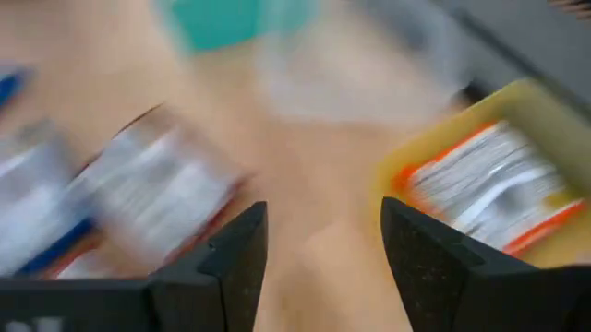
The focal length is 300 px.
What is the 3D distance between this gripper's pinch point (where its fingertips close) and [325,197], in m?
0.182

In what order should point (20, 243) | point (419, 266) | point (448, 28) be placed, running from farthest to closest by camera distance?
point (448, 28), point (20, 243), point (419, 266)

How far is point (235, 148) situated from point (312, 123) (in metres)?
0.087

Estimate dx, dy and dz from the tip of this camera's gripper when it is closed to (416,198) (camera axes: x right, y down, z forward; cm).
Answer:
(8.6, 0.7, 12.9)

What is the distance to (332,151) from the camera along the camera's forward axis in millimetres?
312

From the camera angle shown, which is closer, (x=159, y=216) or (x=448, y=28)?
(x=159, y=216)

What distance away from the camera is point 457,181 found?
24.4 cm

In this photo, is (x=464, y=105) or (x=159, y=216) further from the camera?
(x=464, y=105)

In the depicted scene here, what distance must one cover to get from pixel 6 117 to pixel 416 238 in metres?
0.437

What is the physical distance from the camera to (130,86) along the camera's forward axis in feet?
1.137

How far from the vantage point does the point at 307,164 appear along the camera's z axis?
12.03 inches

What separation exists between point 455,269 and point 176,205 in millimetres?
236

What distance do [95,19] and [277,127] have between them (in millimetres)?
299

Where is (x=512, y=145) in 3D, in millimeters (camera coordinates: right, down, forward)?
(186, -19, 255)

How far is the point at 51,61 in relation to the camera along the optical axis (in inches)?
14.32

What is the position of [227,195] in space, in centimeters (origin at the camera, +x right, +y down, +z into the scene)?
(-5.9, 2.4, 26.0)

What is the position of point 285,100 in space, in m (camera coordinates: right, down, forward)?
(-0.012, -0.076, 0.338)

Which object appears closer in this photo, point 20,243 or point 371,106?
point 20,243

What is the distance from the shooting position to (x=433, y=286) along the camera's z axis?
0.239 feet

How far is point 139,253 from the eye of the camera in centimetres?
24.5

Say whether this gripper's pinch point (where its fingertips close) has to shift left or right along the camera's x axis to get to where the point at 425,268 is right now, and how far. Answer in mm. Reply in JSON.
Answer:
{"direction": "right", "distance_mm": 22}

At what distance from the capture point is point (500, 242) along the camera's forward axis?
22.6 centimetres

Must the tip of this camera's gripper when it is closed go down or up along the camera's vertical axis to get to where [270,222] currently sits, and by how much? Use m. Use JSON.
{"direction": "down", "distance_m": 0.033}

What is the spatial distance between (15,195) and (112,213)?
0.293 ft

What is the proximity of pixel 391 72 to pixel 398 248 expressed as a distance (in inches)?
12.06

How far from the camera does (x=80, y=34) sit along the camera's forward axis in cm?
38.2

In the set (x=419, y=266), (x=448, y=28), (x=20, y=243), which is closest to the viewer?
(x=419, y=266)
